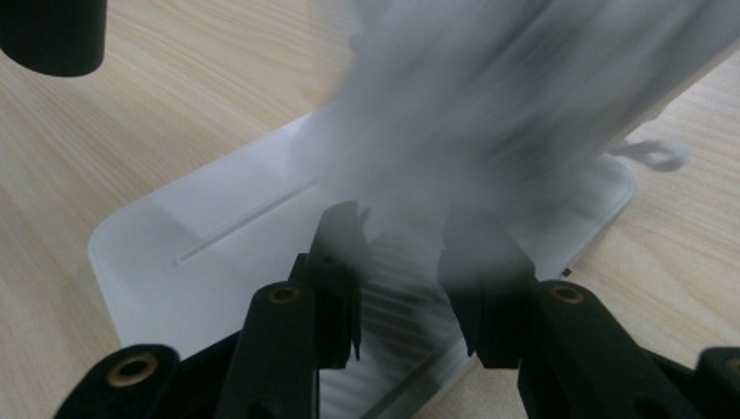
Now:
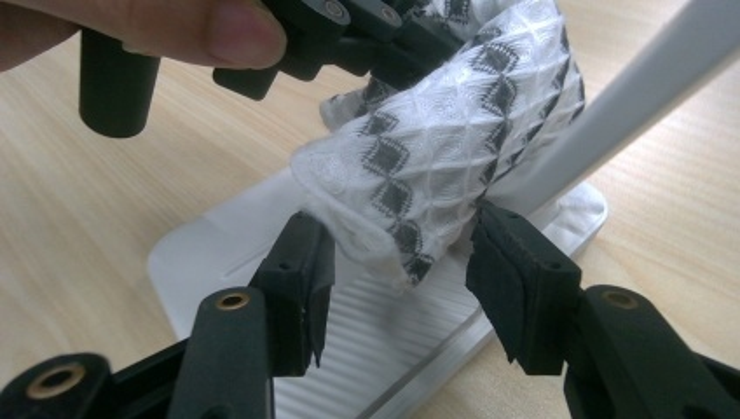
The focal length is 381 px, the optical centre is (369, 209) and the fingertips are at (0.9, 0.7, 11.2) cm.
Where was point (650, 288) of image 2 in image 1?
[682, 274]
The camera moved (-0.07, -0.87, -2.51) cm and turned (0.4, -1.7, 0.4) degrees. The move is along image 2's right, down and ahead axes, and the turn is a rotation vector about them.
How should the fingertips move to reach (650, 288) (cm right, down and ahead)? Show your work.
Match in image 1: (682, 274)
Lens distortion: small
With the camera's turn undone = (682, 274) rotated by (-0.4, 1.7, -0.4) degrees = (702, 276)
Shift in x = 702 - 650 = 52 px
Pixels from centre = 702 - 369 = 333 px
Depth = (focal length * move right - pixels from centre * move ahead) / shift = (381 * (-0.07) - 333 * (-2.51)) / 52 = (-26.67 - (-835.83)) / 52 = 809.16 / 52 = 15.6 cm
Right of the camera = (x - centre x) * depth / focal length = (650 - 369) * 15.6 / 381 = 11.5 cm
Down from the camera = (y - centre y) * depth / focal length = (288 - 209) * 15.6 / 381 = 3.2 cm
From the fingertips = (right, down, depth) - fingertips = (11.5, 3.2, 15.6) - (0.9, 0.7, 11.2) = (10.6, 2.5, 4.4) cm
Is that point where the fingertips would close? no
